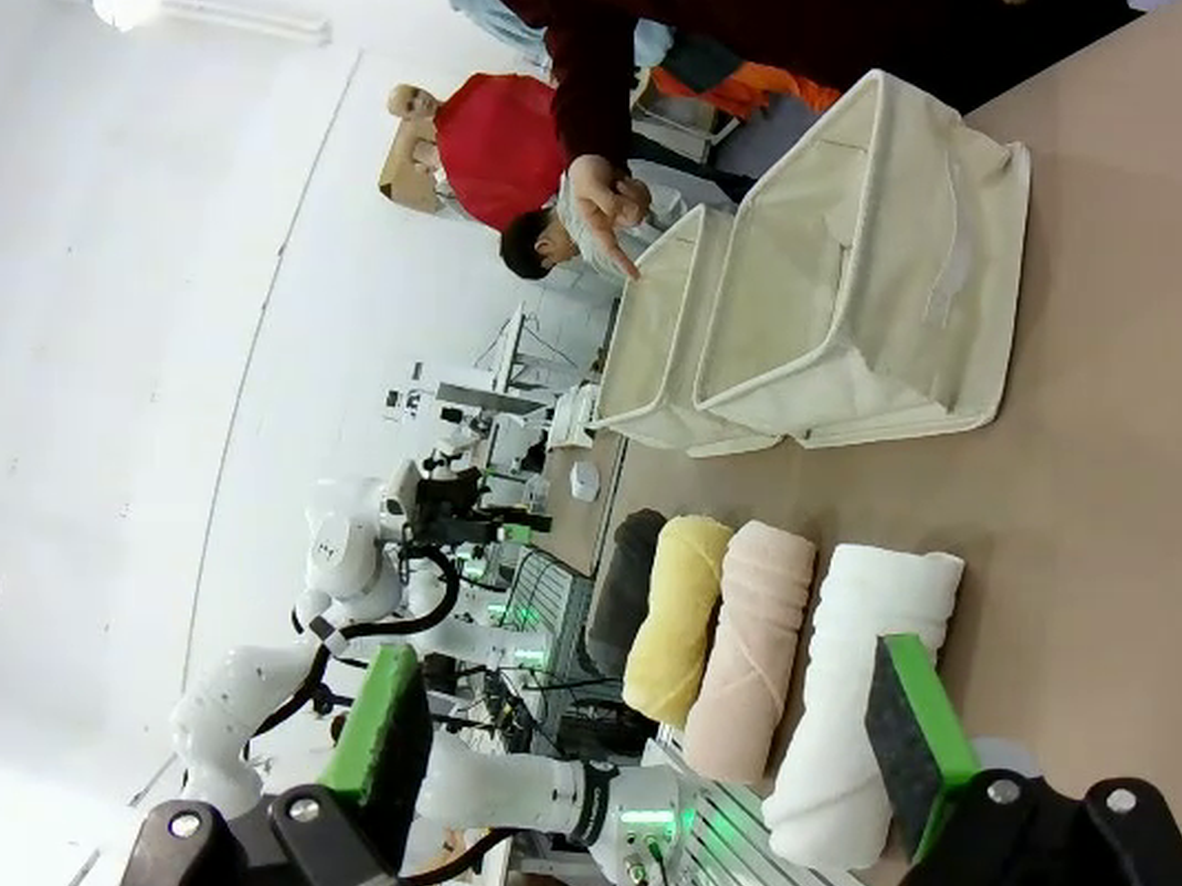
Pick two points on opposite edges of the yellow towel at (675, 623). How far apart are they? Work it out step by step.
Actual span ≈ 21.2 cm
Edge pixels: (652, 718), (702, 519)
Apparent span = √((702 − 652)² + (718 − 519)²) = 205 px
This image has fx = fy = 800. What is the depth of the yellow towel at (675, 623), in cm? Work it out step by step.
Depth = focal length × actual span / apparent span = 800 × 21.2 / 205 = 82.7 cm
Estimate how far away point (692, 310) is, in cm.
75.5
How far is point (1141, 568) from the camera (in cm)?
35.8
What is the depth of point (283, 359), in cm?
476.4
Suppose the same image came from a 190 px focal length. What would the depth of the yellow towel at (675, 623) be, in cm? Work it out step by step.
Depth = focal length × actual span / apparent span = 190 × 21.2 / 205 = 19.6 cm
